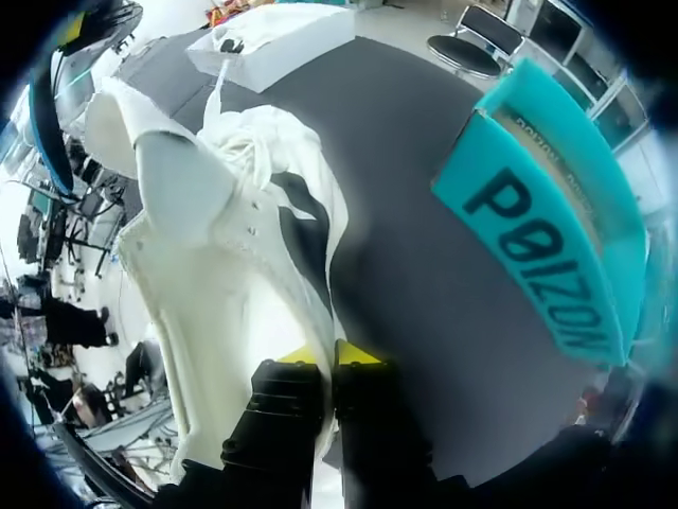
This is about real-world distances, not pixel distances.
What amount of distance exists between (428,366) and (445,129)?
0.351m

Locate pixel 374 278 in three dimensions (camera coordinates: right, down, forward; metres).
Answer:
(0.052, 0.025, 0.265)

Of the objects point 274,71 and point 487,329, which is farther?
point 274,71

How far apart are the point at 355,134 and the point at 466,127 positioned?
18.9cm

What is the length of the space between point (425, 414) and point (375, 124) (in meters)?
0.427

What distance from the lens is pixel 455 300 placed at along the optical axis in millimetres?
248

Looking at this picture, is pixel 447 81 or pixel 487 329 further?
pixel 447 81

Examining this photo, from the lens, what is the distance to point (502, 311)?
0.773ft

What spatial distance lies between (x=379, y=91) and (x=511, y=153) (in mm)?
285

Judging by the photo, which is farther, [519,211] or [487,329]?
[487,329]

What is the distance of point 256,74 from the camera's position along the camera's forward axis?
0.298 m

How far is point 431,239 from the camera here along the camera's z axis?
263mm

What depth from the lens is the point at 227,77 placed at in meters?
0.360

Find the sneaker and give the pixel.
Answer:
(238, 256)

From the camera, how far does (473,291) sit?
247 mm

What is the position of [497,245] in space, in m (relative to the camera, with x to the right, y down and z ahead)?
(0.211, -0.015, 0.228)

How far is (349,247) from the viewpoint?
0.274 m

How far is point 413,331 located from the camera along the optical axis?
0.250 metres
